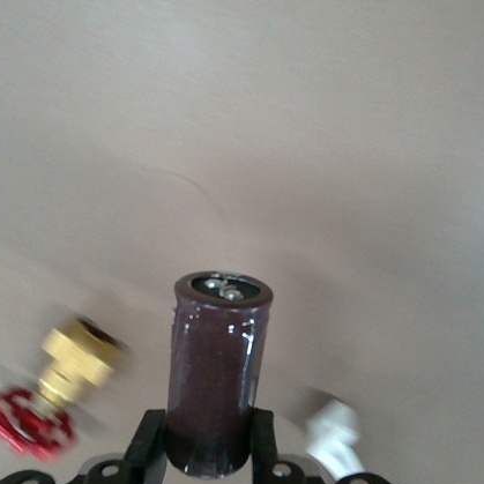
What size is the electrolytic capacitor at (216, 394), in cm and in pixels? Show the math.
Real size ≈ 6.8 cm
Edges: (210, 478), (225, 272)
Size in the image = √((225 − 210)² + (478 − 272)²) = 207 px
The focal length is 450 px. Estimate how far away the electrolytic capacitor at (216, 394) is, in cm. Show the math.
Depth = focal length × real size ÷ size in the image = 450 × 6.8 ÷ 207 = 14.8 cm
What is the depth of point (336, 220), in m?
0.22
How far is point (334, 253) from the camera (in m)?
0.23
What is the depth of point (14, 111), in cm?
22.4
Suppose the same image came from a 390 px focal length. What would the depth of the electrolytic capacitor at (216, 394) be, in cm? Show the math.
Depth = focal length × real size ÷ size in the image = 390 × 6.8 ÷ 207 = 12.8 cm
